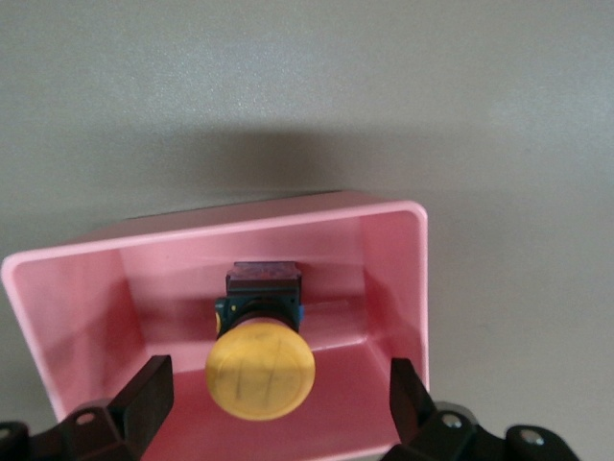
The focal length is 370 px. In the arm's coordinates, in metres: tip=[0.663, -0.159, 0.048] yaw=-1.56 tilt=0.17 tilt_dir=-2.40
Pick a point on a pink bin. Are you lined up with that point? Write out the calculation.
Pink bin: at (111, 298)
Spot straight below the gripper: (284, 367)
Gap right in the image ≈ -0.080 m
Gap up in the image ≈ 0.026 m
Image right, in the arm's axes = (cos(yaw), sin(yaw)) = (cos(-1.56), sin(-1.56)) = (0.011, -1.000)
Image up, in the arm's axes = (-sin(yaw), cos(yaw)) = (1.000, 0.011)
Move = gap right × image right + gap up × image up = -0.080 × (0.011, -1.000) + 0.026 × (1.000, 0.011) = (0.025, 0.080) m
Goal = tip + move = (0.663, -0.159) + (0.025, 0.080) = (0.688, -0.079) m
Length of the move = √(0.025² + 0.080²) = 0.084 m
Lined up (within 0.02 m)? 0.084 ≥ 0.02, so no
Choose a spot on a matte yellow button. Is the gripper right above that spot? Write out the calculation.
Matte yellow button: at (261, 365)
Spot straight below the gripper: (284, 367)
Gap right in the image ≈ -0.010 m
Gap up in the image ≈ 0.023 m
Image right, in the arm's axes = (cos(yaw), sin(yaw)) = (cos(-1.56), sin(-1.56)) = (0.011, -1.000)
Image up, in the arm's axes = (-sin(yaw), cos(yaw)) = (1.000, 0.011)
Move = gap right × image right + gap up × image up = -0.010 × (0.011, -1.000) + 0.023 × (1.000, 0.011) = (0.023, 0.010) m
Goal = tip + move = (0.663, -0.159) + (0.023, 0.010) = (0.686, -0.149) m
Length of the move = √(0.023² + 0.010²) = 0.025 m
Lined up (within 0.02 m)? 0.025 ≥ 0.02, so no
